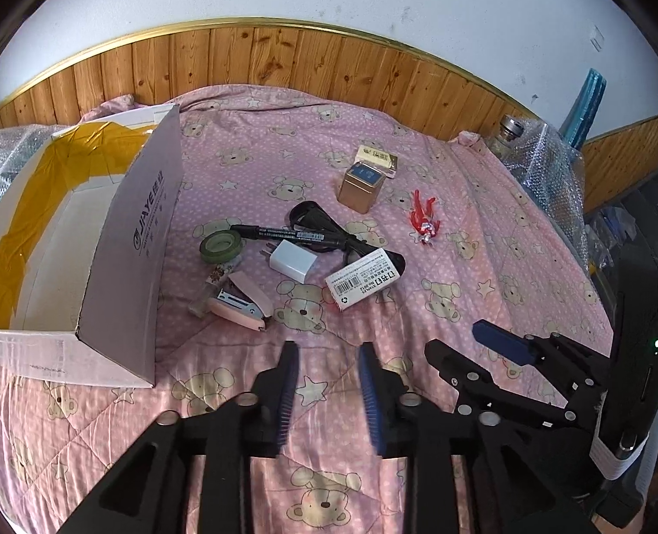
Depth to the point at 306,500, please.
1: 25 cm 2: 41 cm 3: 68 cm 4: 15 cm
4
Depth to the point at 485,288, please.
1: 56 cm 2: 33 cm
2
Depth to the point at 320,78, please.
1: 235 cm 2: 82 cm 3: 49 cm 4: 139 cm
3
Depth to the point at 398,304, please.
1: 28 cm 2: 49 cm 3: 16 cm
1
